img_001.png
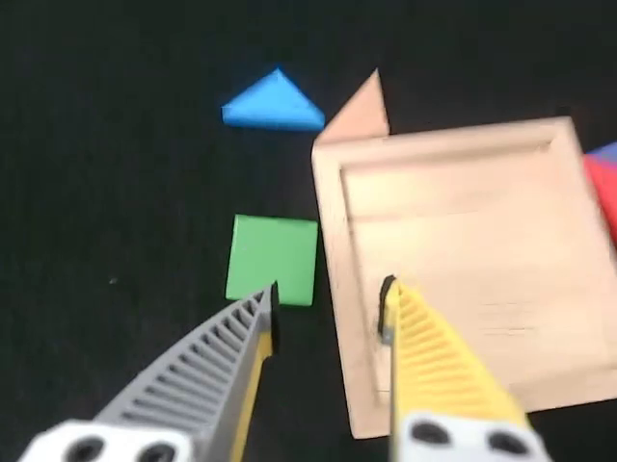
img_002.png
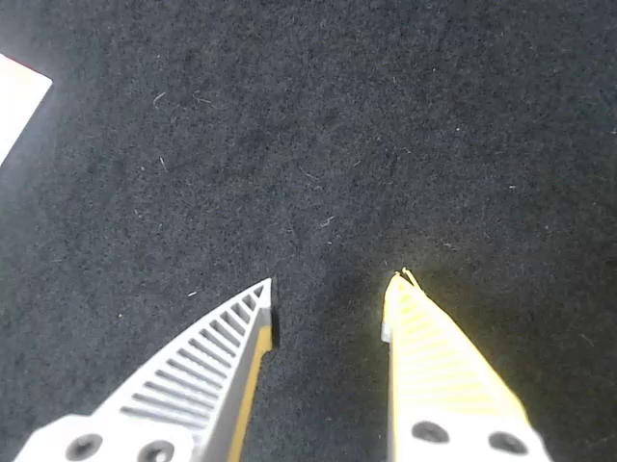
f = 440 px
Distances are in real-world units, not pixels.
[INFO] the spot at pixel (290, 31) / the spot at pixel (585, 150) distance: 0.112m.
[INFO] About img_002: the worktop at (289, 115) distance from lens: 0.161m.
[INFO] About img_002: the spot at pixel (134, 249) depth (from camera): 0.159m.
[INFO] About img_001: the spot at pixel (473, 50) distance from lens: 0.215m.
